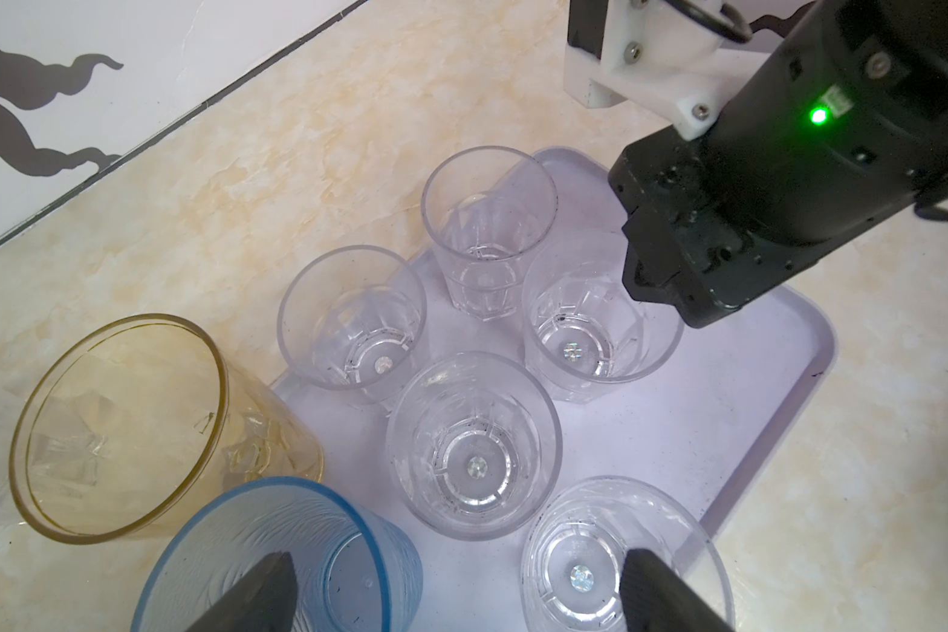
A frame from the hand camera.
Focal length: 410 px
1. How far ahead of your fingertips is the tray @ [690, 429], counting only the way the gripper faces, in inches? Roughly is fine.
6 in
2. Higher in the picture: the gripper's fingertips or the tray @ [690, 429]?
the tray @ [690, 429]
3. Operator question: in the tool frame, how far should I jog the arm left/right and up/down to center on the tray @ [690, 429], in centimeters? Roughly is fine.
16 cm right and 8 cm down
